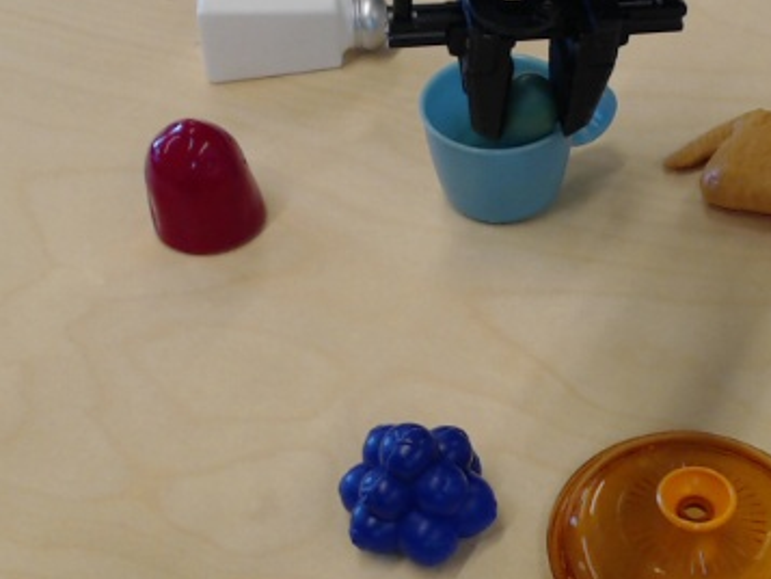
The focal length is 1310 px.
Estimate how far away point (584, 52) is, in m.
0.44
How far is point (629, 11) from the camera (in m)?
0.44
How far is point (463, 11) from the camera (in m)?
0.43
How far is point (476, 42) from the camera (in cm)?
42.3
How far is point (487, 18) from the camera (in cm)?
42.5
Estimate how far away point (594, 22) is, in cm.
42.9
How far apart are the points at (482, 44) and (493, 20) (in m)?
0.009
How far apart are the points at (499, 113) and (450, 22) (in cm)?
3.8
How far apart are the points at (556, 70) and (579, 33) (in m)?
0.04
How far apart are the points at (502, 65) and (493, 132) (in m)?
0.03
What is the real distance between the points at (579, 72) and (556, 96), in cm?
3.2
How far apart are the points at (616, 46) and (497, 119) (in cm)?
4.8
